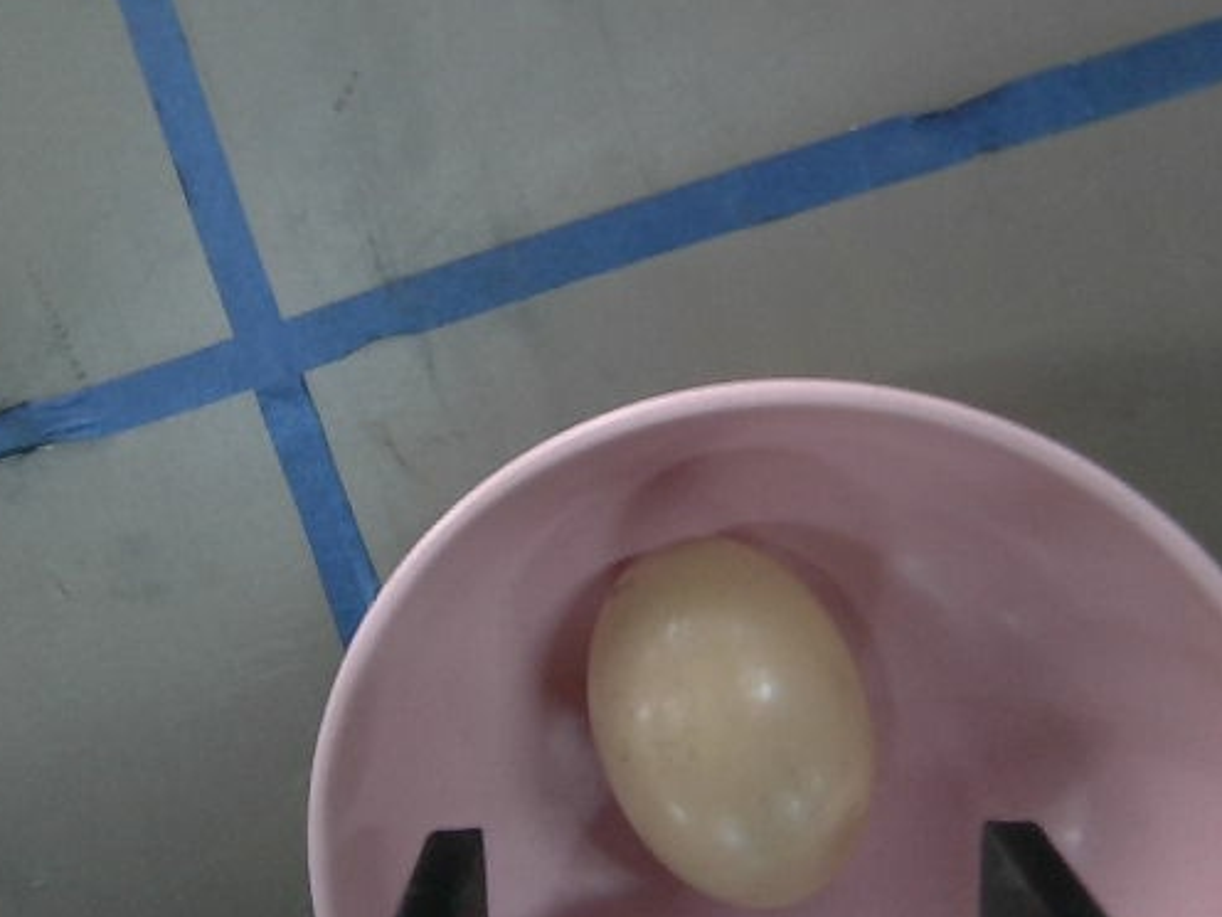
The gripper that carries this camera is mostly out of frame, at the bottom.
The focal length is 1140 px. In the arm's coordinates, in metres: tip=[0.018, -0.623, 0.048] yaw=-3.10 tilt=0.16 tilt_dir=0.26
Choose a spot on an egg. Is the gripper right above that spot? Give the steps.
Egg: pixel (728, 701)
Spot straight below the gripper: (733, 843)
Gap right in the image ≈ -0.001 m
Gap up in the image ≈ 0.021 m
Image right, in the arm's axes = (cos(yaw), sin(yaw)) = (cos(-3.10), sin(-3.10)) = (-0.999, -0.042)
Image up, in the arm's axes = (-sin(yaw), cos(yaw)) = (0.042, -0.999)
Move = gap right * image right + gap up * image up = -0.001 * (-0.999, -0.042) + 0.021 * (0.042, -0.999) = (0.002, -0.021) m
Target = tip + move = (0.018, -0.623) + (0.002, -0.021) = (0.020, -0.644) m
Distance to move = sqrt(0.002^2 + (-0.021)^2) = 0.021 m
Lined up (within 0.02 m)? 0.021 >= 0.02, so no
